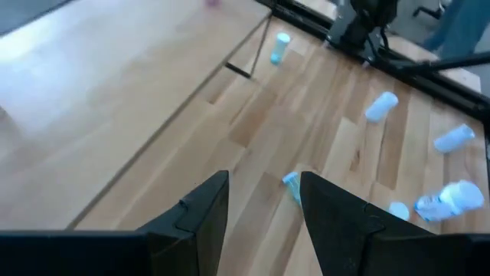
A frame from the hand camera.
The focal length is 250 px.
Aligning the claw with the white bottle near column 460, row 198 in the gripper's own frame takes 30.6 cm to the right and 15.0 cm down.
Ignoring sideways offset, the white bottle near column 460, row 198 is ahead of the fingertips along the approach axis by 21.7 cm.
